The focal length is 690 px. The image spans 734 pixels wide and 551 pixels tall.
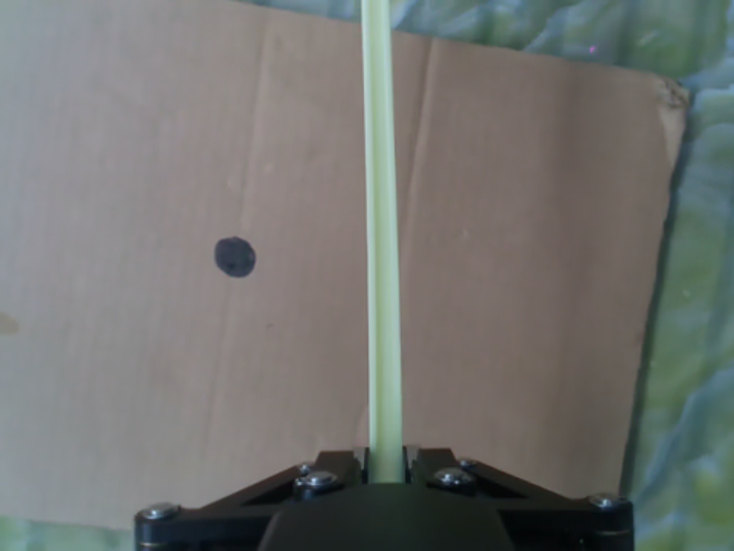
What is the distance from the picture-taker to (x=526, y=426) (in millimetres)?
388

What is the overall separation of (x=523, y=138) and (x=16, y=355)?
294 millimetres

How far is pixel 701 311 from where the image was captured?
1.282ft

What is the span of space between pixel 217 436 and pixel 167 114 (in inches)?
6.86

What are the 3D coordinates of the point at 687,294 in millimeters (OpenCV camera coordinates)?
(184, 11, 390)

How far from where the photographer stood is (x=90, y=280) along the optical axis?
0.373 meters

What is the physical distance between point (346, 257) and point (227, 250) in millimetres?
64

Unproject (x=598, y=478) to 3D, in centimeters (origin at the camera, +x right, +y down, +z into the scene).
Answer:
(13.2, 11.6, 39.1)

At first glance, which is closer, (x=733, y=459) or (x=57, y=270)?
(x=57, y=270)

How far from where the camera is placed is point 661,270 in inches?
15.33

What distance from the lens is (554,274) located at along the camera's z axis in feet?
1.253

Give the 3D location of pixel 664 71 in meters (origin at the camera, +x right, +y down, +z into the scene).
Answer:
(0.167, -0.115, 0.382)

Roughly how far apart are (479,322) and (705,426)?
0.488ft

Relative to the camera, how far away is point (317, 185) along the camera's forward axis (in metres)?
0.372

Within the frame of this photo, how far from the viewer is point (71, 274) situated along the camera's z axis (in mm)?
372

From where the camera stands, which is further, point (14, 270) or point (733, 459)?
point (733, 459)

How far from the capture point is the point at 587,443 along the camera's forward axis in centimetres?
39.0

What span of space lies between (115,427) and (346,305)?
0.458 ft

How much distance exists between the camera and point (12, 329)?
1.225ft

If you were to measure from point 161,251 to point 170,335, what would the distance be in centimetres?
4.5
